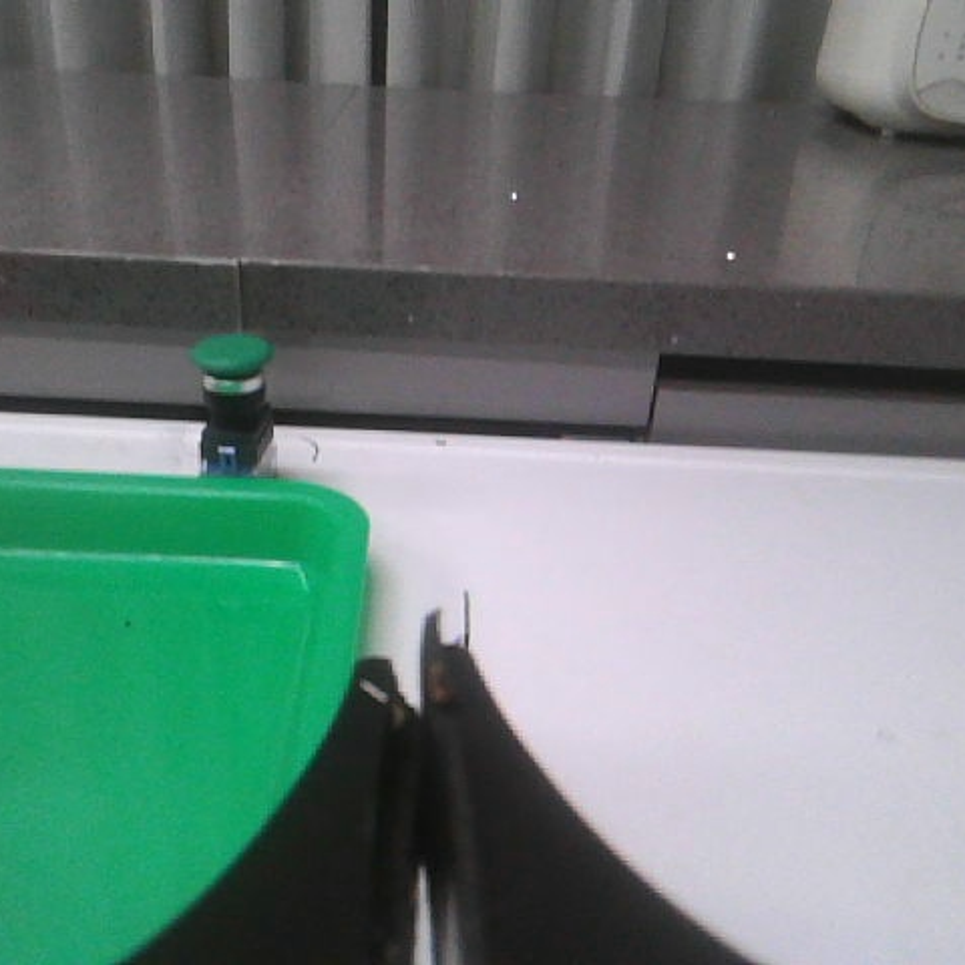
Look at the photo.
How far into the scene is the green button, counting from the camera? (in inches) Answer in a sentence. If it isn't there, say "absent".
Seen from the camera, the green button lies at a depth of 18.1 in.
